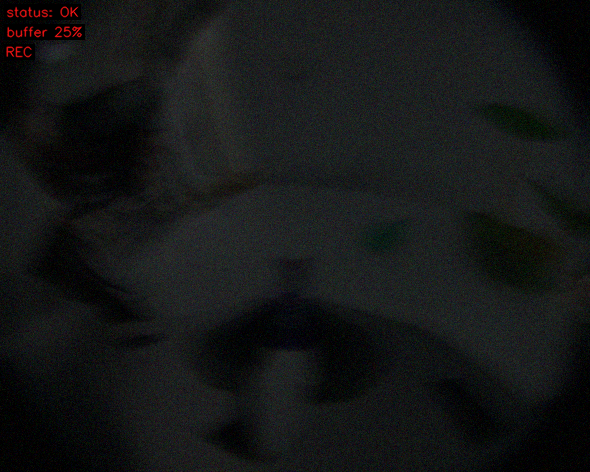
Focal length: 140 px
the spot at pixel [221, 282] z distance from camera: 9.6 in
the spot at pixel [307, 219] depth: 14.3 in
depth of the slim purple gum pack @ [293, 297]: 4.2 in
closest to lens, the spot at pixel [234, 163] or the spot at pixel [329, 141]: the spot at pixel [329, 141]
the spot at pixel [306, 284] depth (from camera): 8.4 in
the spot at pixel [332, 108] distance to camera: 16.4 in
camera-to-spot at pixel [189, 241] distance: 15.0 in
